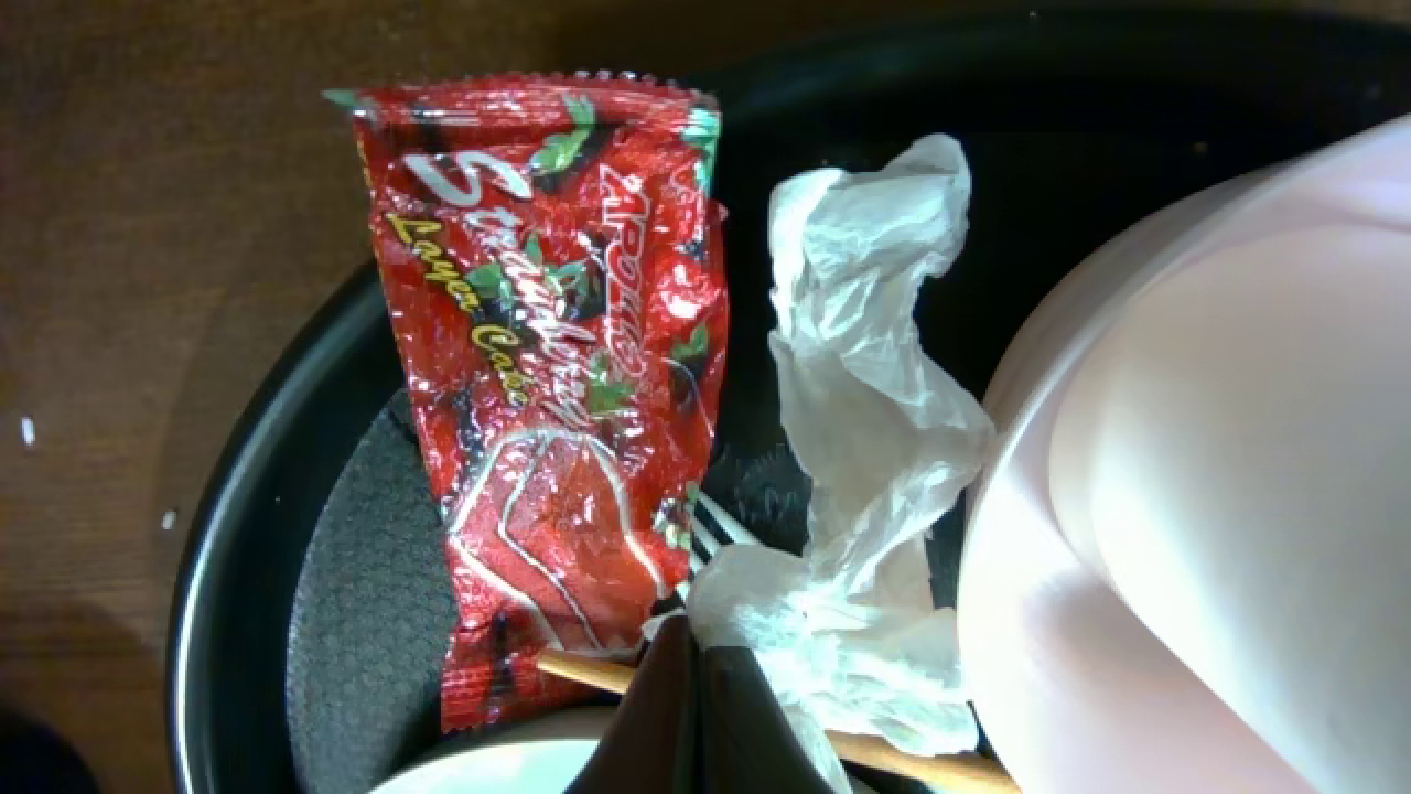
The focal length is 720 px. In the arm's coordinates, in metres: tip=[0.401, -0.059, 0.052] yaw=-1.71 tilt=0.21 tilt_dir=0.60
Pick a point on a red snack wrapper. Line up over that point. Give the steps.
Red snack wrapper: pixel (545, 217)
Where the gripper would land: (744, 478)
Error right in the picture: about -0.026 m
Error up in the picture: about 0.055 m
Picture right, in the arm's axes = (cos(yaw), sin(yaw)) = (cos(-1.71), sin(-1.71)) = (-0.139, -0.990)
Picture up, in the arm's axes = (-sin(yaw), cos(yaw)) = (0.990, -0.139)
Move = error right * picture right + error up * picture up = -0.026 * (-0.139, -0.990) + 0.055 * (0.990, -0.139) = (0.058, 0.018) m
New position = tip + move = (0.401, -0.059) + (0.058, 0.018) = (0.459, -0.041) m
Length of the move = sqrt(0.058^2 + 0.018^2) = 0.061 m
Lined up before moving (within 0.02 m)? 0.061 >= 0.02, so no
